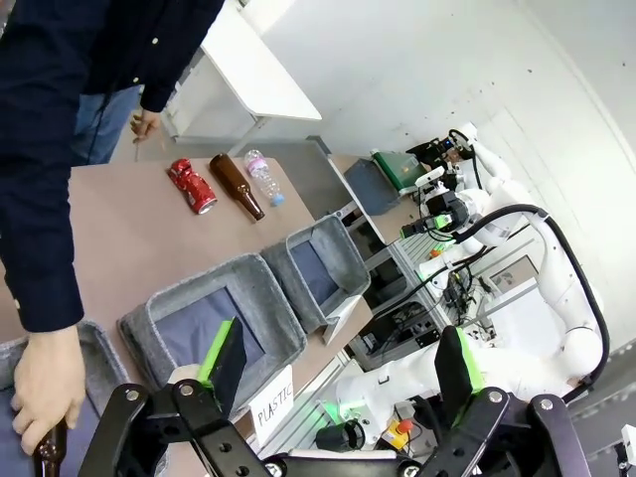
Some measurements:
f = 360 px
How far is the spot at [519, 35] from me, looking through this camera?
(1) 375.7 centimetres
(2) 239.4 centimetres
(2)
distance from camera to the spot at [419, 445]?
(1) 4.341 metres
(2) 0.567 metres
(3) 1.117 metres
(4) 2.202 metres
(4)
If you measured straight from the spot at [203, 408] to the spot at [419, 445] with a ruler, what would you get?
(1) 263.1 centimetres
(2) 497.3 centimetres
(1)
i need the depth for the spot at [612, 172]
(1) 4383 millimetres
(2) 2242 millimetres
(2)
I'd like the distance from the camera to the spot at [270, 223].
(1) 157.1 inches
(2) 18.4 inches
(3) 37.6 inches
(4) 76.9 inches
(3)
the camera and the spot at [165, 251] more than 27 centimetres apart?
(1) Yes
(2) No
(1)
